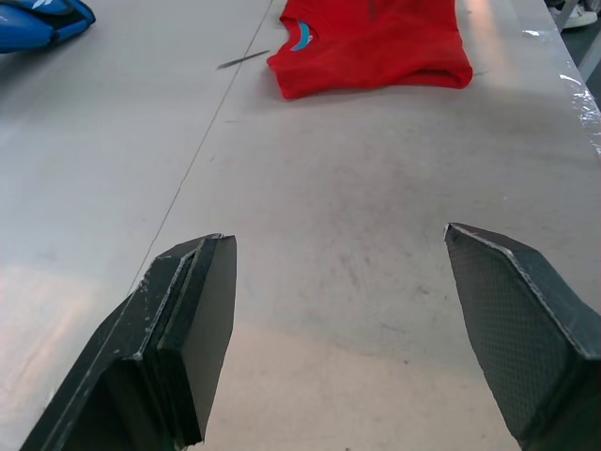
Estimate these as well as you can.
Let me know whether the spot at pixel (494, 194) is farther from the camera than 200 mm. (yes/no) Yes.
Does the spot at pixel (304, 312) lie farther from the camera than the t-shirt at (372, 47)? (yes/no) No.
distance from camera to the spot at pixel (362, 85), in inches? Close to 15.4 in.
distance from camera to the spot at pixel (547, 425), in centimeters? Roughly 6.2 cm.
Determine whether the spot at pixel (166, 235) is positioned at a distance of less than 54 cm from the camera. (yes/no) Yes.
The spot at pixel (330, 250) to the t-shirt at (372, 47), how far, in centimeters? It comes to 28.5 cm.
